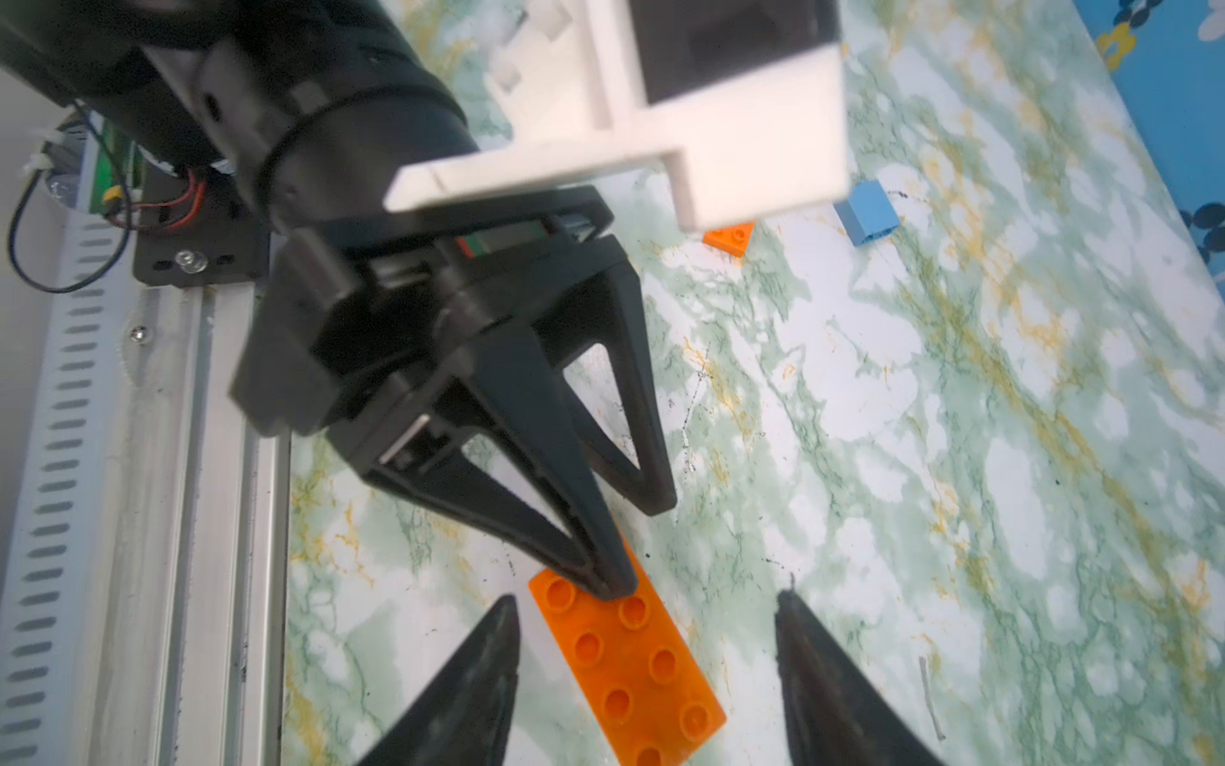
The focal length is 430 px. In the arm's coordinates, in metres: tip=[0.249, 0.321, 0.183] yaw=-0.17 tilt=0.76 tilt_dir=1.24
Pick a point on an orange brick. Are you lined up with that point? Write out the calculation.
Orange brick: pixel (648, 692)
Spot straight below the gripper: (639, 596)
Gap right in the image ≈ 0.003 m
Gap up in the image ≈ -0.024 m
Image right, in the arm's axes = (cos(yaw), sin(yaw)) = (cos(-0.17), sin(-0.17)) = (0.986, -0.169)
Image up, in the arm's axes = (-sin(yaw), cos(yaw)) = (0.169, 0.986)
Move = gap right × image right + gap up × image up = 0.003 × (0.986, -0.169) + (-0.024) × (0.169, 0.986) = (-0.001, -0.024) m
Target = tip + move = (0.249, 0.321) + (-0.001, -0.024) = (0.248, 0.297) m
Distance to move = √((-0.001)² + (-0.024)²) = 0.024 m
Lined up (within 0.02 m)? 0.024 ≥ 0.02, so no
